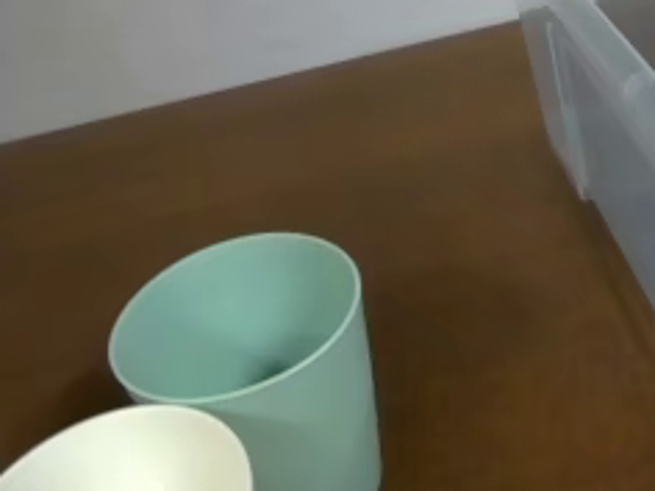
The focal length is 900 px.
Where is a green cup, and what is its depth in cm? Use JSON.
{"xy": [240, 328], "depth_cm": 31.9}
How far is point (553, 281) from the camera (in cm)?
38.6
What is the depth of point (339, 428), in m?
0.273
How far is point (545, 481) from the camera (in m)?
0.300
